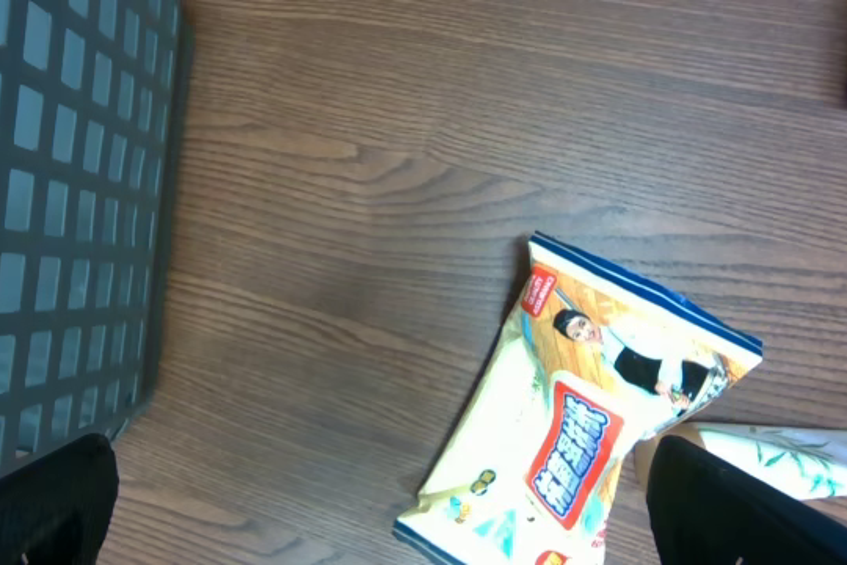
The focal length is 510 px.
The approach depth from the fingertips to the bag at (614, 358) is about 16 centimetres.
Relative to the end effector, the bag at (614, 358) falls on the right.
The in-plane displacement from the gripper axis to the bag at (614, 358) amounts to 13 centimetres right and 9 centimetres down.
